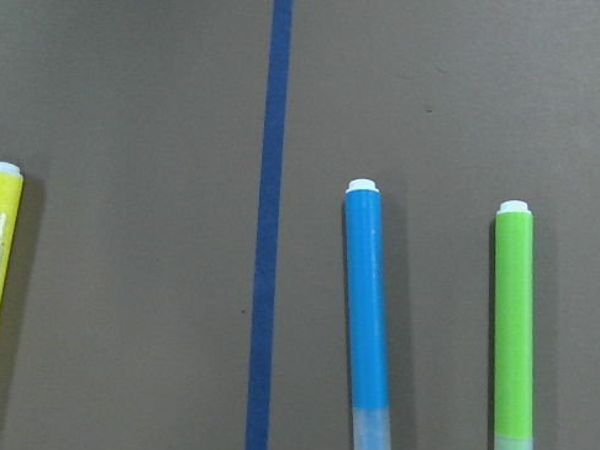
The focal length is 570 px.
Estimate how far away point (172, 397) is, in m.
0.26
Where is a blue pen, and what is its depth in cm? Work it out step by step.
Location: (363, 199)
Edge pixels: (350, 340), (385, 339)
Apparent size = √((385 − 350)² + (340 − 339)²) = 35 px
True size ≈ 1.5 cm
Distance from the camera = focal length × true size / apparent size = 570 × 1.5 / 35 = 24.4 cm
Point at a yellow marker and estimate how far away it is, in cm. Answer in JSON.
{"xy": [0, 193], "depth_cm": 26.8}
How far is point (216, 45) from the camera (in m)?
0.29
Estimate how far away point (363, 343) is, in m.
0.24
